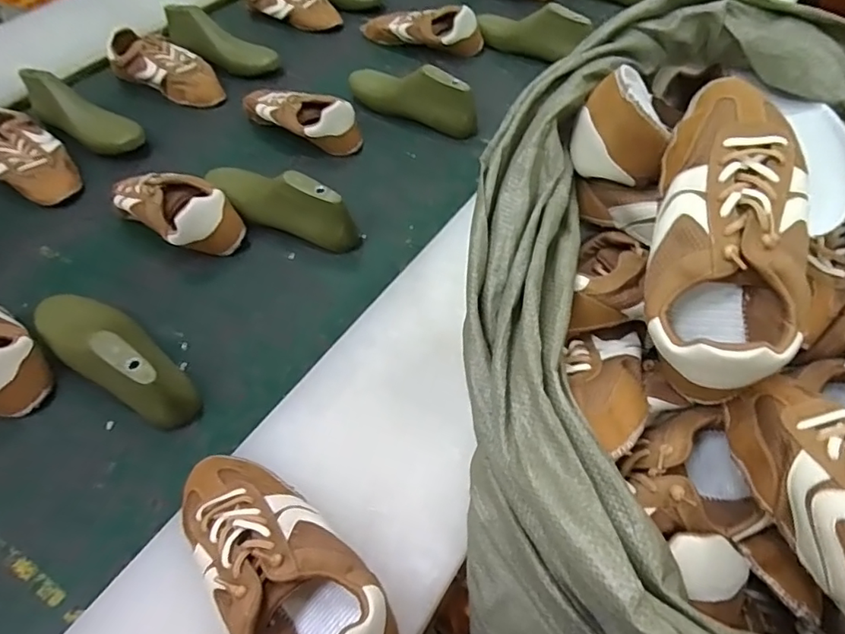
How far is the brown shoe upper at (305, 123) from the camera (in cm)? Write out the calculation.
Edge pixels: (245, 96), (362, 146)
Actual span ≈ 21.2 cm
Span in the image = √((362 − 245)² + (146 − 96)²) = 127 px
Focal length ≈ 530 px
Distance = focal length × actual span ÷ span in the image = 530 × 21.2 ÷ 127 = 88.5 cm
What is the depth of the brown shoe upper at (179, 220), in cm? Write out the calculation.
Edge pixels: (112, 193), (246, 227)
Actual span ≈ 19.3 cm
Span in the image = √((246 − 112)² + (227 − 193)²) = 138 px
Distance = focal length × actual span ÷ span in the image = 530 × 19.3 ÷ 138 = 74.1 cm
